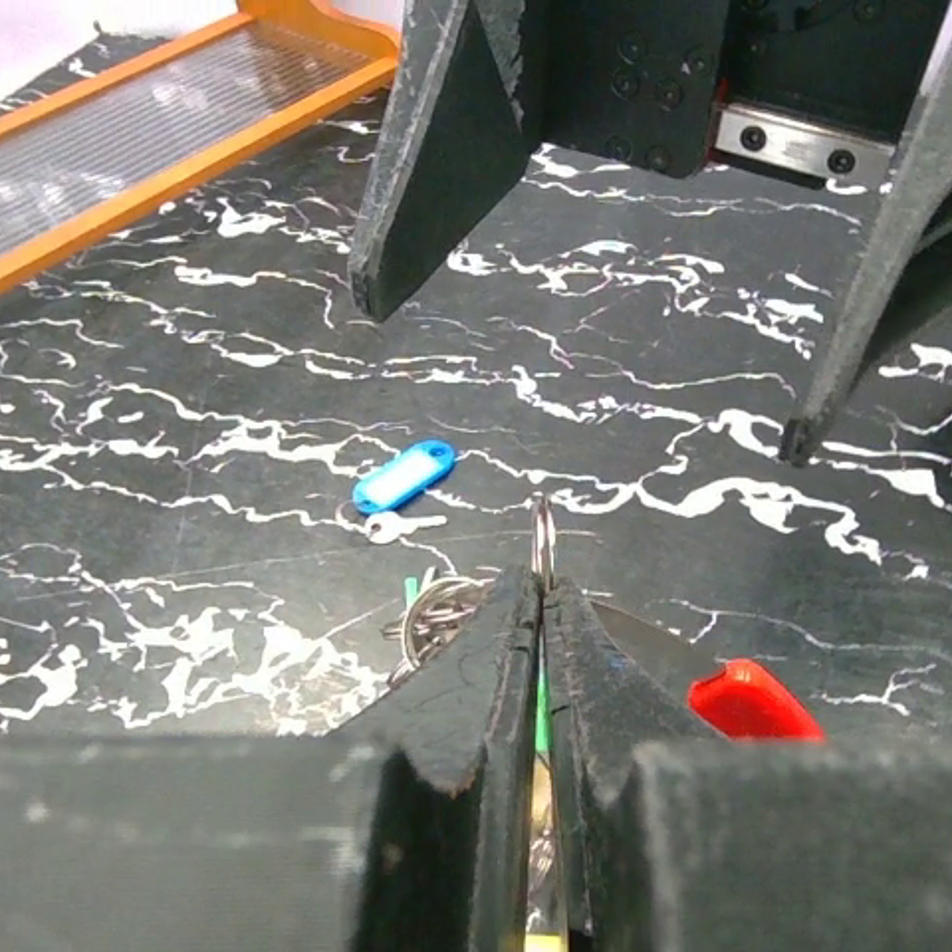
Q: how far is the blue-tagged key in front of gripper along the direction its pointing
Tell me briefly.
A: 153 millimeters ahead.
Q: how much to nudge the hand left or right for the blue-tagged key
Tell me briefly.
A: It comes to 61 millimeters left.
